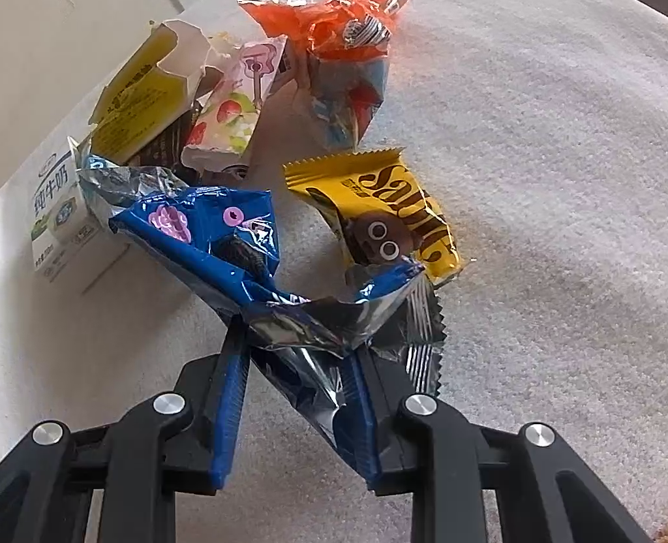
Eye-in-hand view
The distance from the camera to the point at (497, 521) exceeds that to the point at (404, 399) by 3 cm.
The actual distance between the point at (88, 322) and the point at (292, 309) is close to 18 cm.
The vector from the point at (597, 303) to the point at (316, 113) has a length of 15 cm.
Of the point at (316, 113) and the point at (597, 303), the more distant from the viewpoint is the point at (316, 113).
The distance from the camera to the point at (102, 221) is 15 cm.
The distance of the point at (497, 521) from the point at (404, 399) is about 8 cm.
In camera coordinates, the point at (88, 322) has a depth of 21 cm.
